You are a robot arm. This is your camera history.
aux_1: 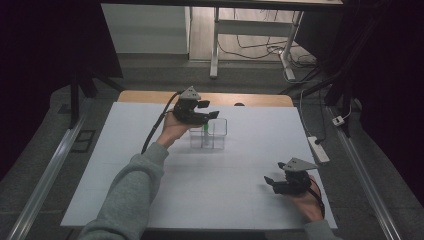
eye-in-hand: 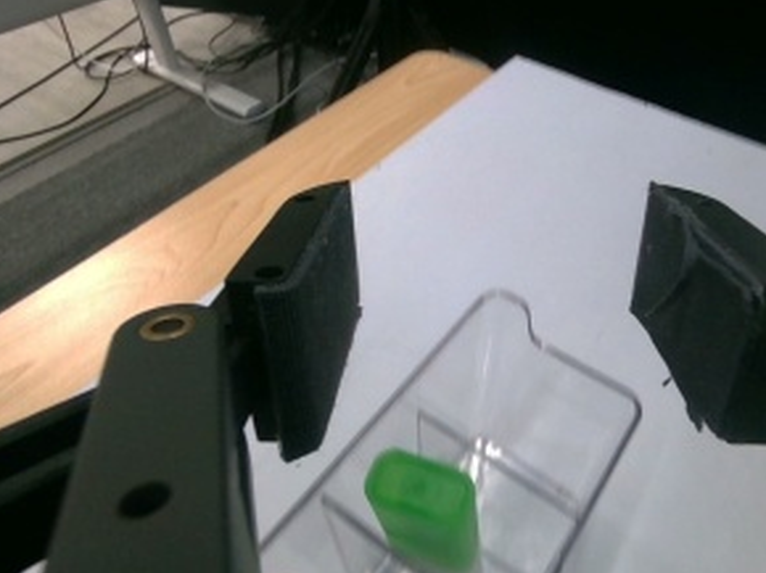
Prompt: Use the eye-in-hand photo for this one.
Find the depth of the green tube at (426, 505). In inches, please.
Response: about 5.1 inches

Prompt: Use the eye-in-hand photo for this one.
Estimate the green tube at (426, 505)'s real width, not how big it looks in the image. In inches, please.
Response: about 1.2 inches

